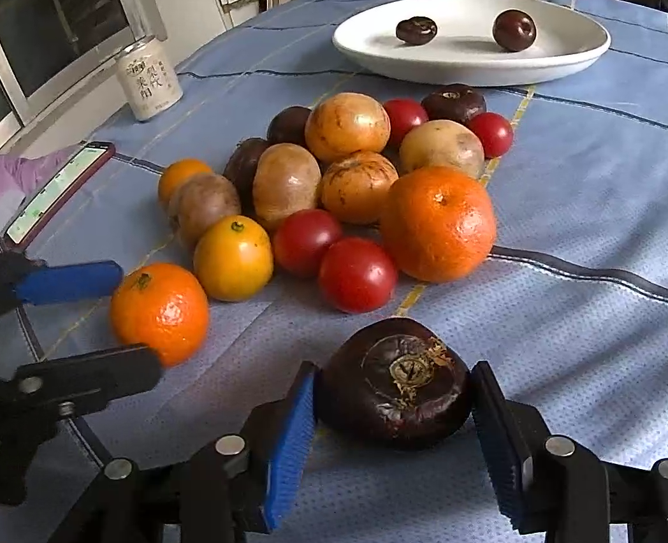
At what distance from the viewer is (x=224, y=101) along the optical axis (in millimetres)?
362

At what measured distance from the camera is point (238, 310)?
0.175 meters

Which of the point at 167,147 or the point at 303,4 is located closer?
the point at 167,147

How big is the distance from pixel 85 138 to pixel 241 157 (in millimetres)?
377

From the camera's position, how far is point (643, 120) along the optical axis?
20.1 centimetres

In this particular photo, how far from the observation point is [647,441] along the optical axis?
0.086m

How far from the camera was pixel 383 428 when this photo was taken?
0.337 feet

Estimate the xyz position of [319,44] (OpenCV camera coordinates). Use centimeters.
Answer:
(-2.7, -27.0, 41.5)

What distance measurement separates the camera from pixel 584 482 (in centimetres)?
5.6

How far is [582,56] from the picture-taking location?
203 millimetres

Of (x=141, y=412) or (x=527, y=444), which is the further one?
(x=141, y=412)

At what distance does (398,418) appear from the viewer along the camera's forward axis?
0.102 meters

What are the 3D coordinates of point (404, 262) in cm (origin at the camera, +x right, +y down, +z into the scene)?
(2.7, -0.3, 14.8)

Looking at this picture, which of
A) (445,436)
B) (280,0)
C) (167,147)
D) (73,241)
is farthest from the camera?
(280,0)

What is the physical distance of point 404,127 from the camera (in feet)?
0.689

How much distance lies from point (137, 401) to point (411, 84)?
11.23 inches

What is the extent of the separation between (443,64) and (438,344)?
0.644 feet

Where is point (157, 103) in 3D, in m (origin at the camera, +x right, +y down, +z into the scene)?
(-0.208, -0.187, 0.386)

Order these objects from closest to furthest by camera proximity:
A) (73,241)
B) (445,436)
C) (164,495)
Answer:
(164,495), (445,436), (73,241)

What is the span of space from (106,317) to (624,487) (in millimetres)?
233

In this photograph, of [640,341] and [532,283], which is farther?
[532,283]

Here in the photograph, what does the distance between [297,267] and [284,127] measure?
10.0 cm

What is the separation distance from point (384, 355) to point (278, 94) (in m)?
0.299
